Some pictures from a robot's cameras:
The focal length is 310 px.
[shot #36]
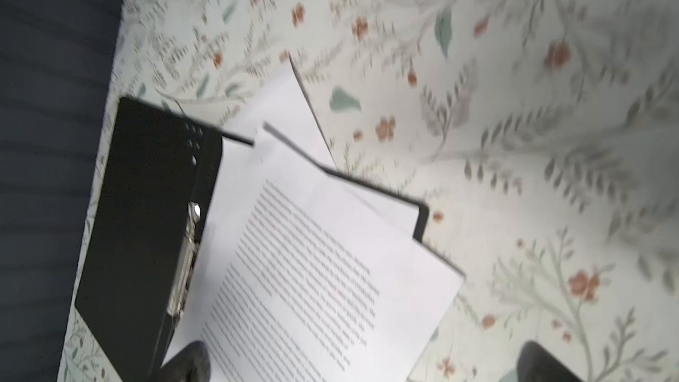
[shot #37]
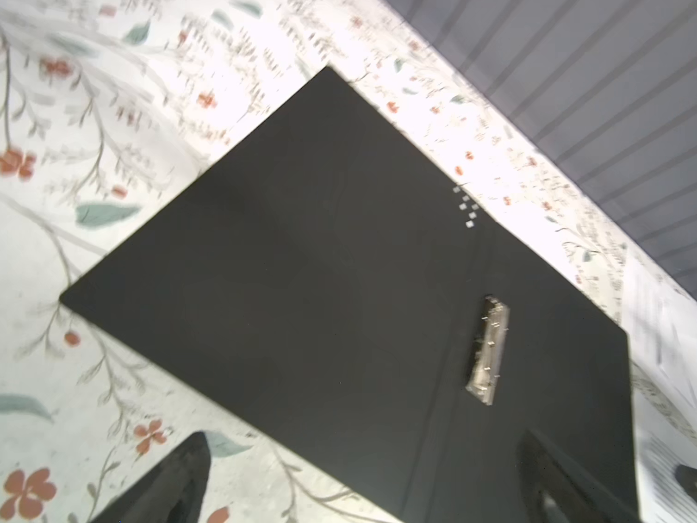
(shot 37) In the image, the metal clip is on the right.
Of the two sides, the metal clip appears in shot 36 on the left.
